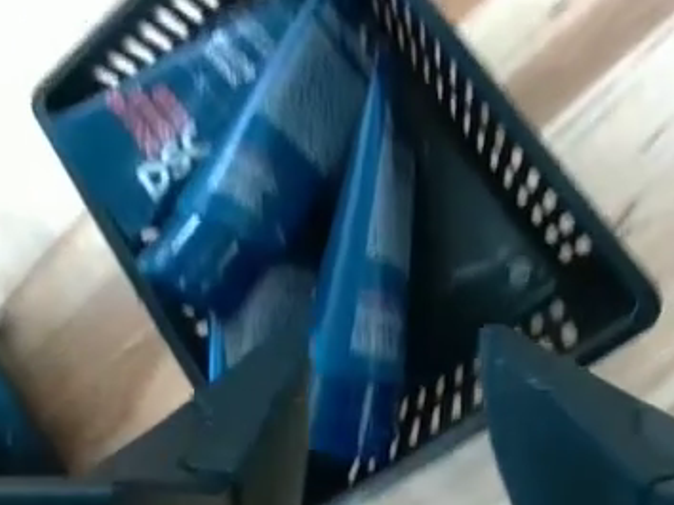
how much do i slide the jaws over and up or down so they're lined up on the blue tube @ (248, 197)
Answer: left 3.4 cm and up 1.2 cm
What planar move lines the claw up with the black basket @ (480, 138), no forward motion?
Answer: right 3.0 cm and up 2.6 cm
With 4 cm more along my pointing direction, would I still be short of the black basket? Yes or no?
Answer: yes
What's the camera depth reading for the blue tube @ (248, 197)?
Answer: about 16.7 cm
